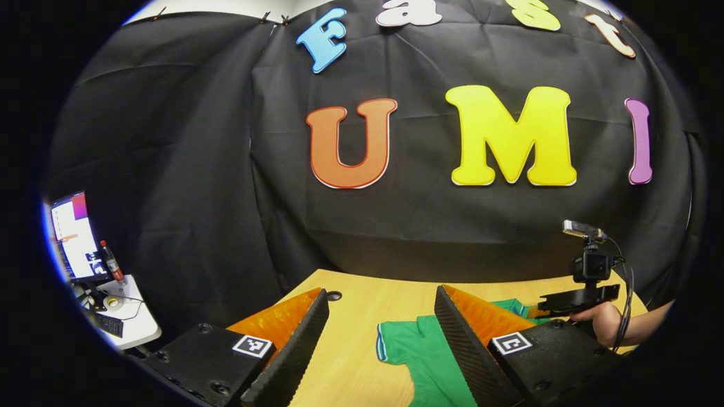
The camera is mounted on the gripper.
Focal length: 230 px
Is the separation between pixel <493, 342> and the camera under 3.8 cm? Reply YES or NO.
NO
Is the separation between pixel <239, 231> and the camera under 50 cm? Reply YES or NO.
NO
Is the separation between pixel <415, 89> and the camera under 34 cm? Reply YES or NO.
NO
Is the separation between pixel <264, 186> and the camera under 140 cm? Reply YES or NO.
YES
